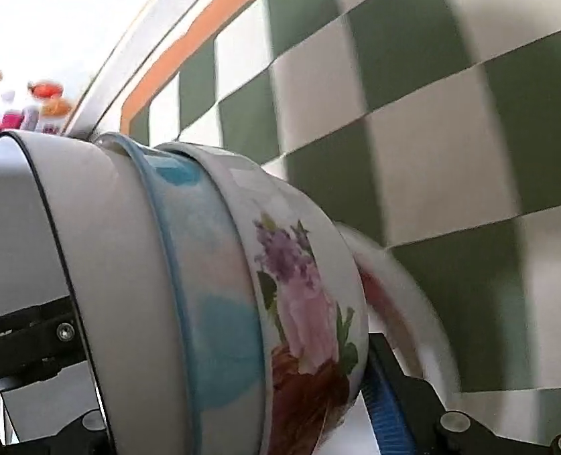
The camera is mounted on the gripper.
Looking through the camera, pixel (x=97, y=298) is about 68 millimeters away.
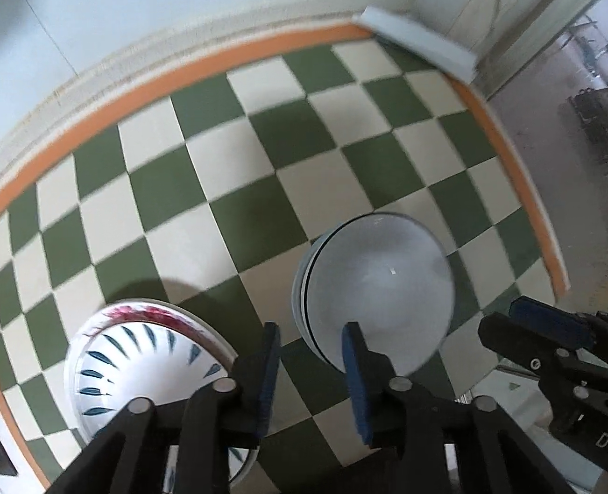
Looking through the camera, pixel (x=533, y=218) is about 319 millimeters away.
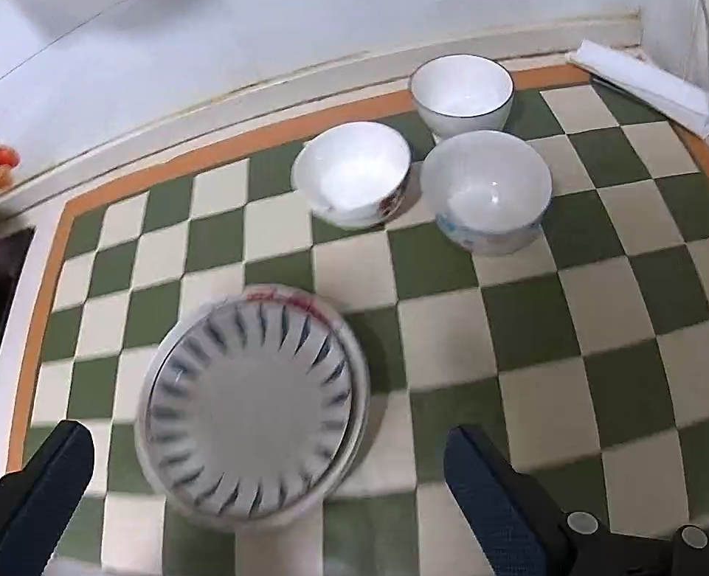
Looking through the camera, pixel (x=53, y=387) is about 442 millimeters away.
